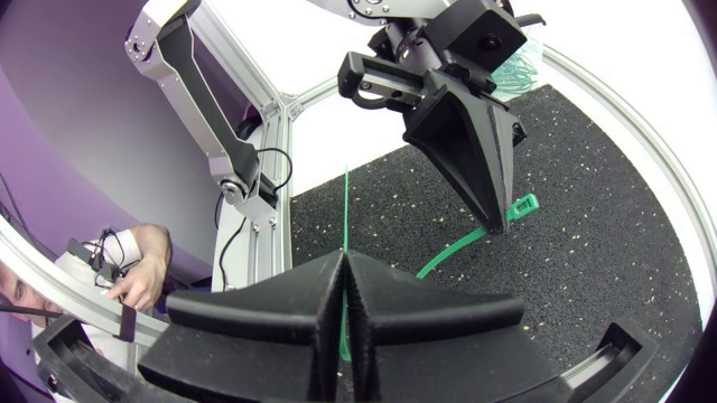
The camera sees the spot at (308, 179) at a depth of 20.4 in.
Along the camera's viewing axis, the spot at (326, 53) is 26.0 in out.
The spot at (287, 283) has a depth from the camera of 2.4 in.
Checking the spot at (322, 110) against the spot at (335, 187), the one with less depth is the spot at (335, 187).
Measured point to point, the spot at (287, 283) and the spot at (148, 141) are 65.7 in apart.
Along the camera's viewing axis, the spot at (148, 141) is 46.4 in out.
